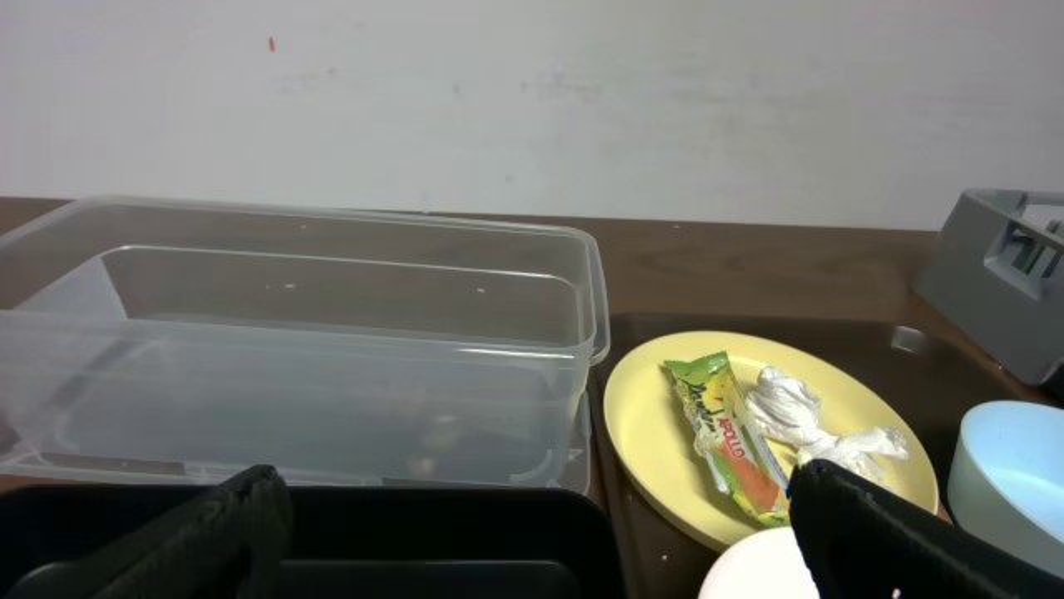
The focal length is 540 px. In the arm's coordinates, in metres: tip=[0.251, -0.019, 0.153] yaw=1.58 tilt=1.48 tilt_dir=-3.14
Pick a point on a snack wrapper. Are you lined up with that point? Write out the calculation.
Snack wrapper: at (729, 443)
Spot straight below the gripper: below the picture
Error right in the picture ~ 0.121 m
Error up in the picture ~ 0.155 m
Picture right, in the arm's axes = (cos(yaw), sin(yaw)) = (cos(1.58), sin(1.58)) = (-0.009, 1.000)
Picture up, in the arm's axes = (-sin(yaw), cos(yaw)) = (-1.000, -0.009)
Move = error right * picture right + error up * picture up = 0.121 * (-0.009, 1.000) + 0.155 * (-1.000, -0.009) = (-0.156, 0.120) m
Goal = tip + move = (0.251, -0.019) + (-0.156, 0.120) = (0.095, 0.101) m
Length of the move = sqrt((-0.156)**2 + 0.120**2) = 0.197 m
Lined up (within 0.02 m)? 0.197 >= 0.02, so no
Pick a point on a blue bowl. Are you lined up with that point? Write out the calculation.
Blue bowl: at (1003, 524)
Spot straight below the gripper: below the picture
Error right in the picture ~ 0.233 m
Error up in the picture ~ 0.099 m
Picture right, in the arm's axes = (cos(yaw), sin(yaw)) = (cos(1.58), sin(1.58)) = (-0.009, 1.000)
Picture up, in the arm's axes = (-sin(yaw), cos(yaw)) = (-1.000, -0.009)
Move = error right * picture right + error up * picture up = 0.233 * (-0.009, 1.000) + 0.099 * (-1.000, -0.009) = (-0.101, 0.232) m
Goal = tip + move = (0.251, -0.019) + (-0.101, 0.232) = (0.150, 0.213) m
Length of the move = sqrt((-0.101)**2 + 0.232**2) = 0.253 m
Lined up (within 0.02 m)? 0.253 >= 0.02, so no
